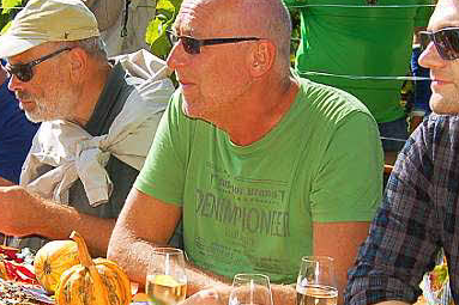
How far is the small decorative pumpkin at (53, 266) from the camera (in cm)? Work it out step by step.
Edge pixels: (75, 241), (39, 284)
Real span: about 15.2 cm
Span in pixels = sqrt((75 - 39)^2 + (284 - 241)^2) = 56 px
Focal length: about 1100 px
Distance = focal length * real span / span in pixels = 1100 * 15.2 / 56 = 298.6 cm
